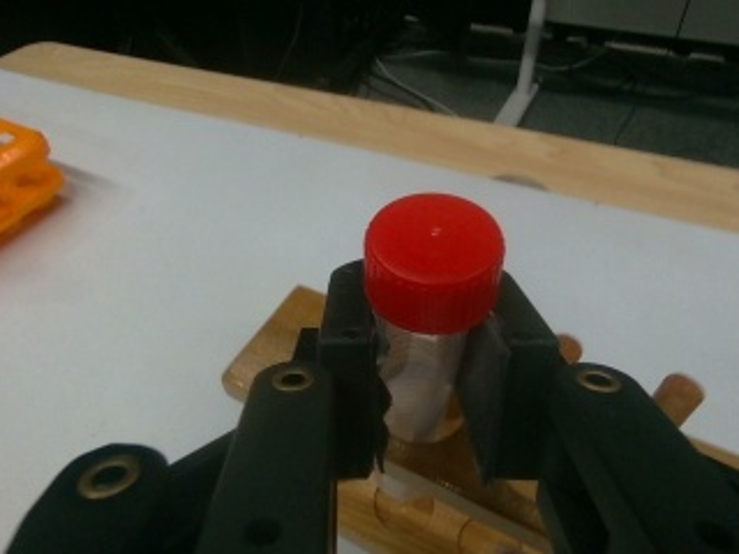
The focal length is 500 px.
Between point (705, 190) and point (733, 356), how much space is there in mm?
157

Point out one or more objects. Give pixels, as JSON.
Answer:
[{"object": "red-capped tube", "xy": [430, 312]}]

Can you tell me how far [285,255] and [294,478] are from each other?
22.8 cm

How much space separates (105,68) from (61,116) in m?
0.135

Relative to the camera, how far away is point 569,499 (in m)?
0.067

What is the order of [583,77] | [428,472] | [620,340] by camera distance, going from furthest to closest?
1. [583,77]
2. [620,340]
3. [428,472]

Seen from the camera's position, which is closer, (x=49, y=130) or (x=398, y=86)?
(x=49, y=130)

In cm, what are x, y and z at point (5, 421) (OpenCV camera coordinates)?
(-15.4, 6.1, 21.0)

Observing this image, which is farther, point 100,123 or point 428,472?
point 100,123

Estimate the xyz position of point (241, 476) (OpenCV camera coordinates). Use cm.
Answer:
(-1.3, 2.1, 5.2)

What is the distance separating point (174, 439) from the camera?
0.664 ft

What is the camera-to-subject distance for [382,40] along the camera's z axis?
1.869 meters

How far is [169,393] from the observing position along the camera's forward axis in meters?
0.217

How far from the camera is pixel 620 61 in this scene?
1762 mm

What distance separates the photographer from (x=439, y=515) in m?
0.163

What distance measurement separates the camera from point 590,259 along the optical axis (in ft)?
0.861

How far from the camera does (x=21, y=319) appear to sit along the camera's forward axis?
24.9 centimetres

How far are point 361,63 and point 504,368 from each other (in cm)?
183.8
